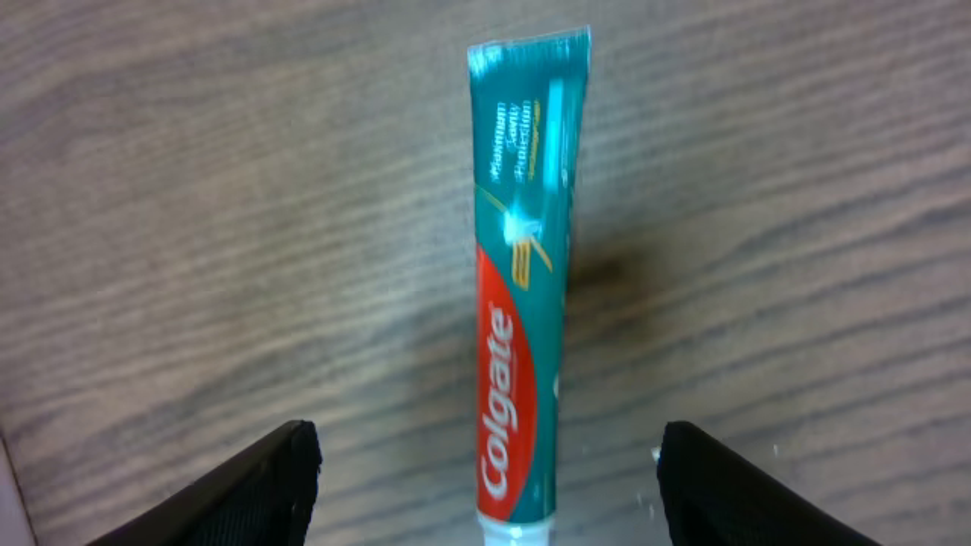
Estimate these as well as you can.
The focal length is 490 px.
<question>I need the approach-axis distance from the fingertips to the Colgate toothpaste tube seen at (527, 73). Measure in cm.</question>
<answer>Around 6.9 centimetres.</answer>
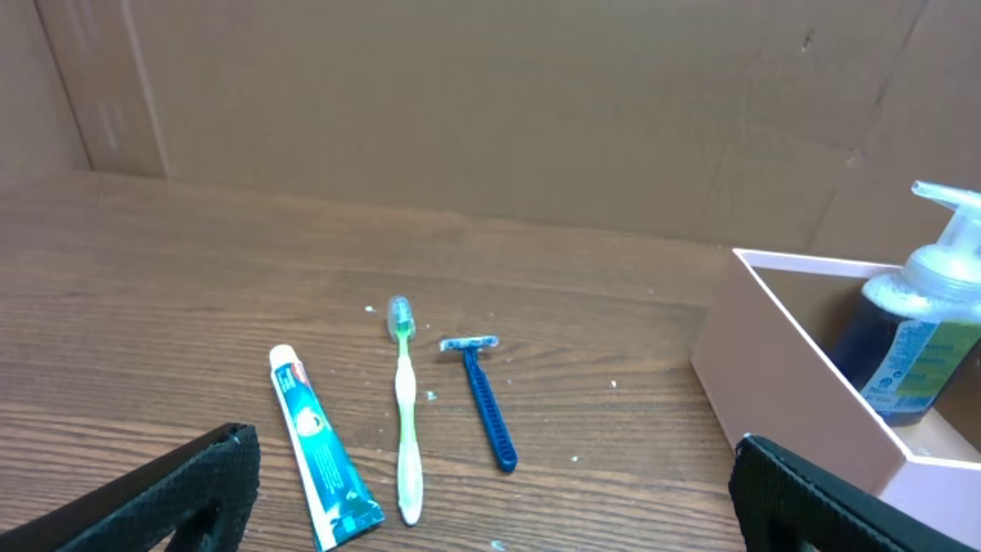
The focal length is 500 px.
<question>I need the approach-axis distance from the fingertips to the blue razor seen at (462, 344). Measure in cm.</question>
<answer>Around 24.1 centimetres.</answer>
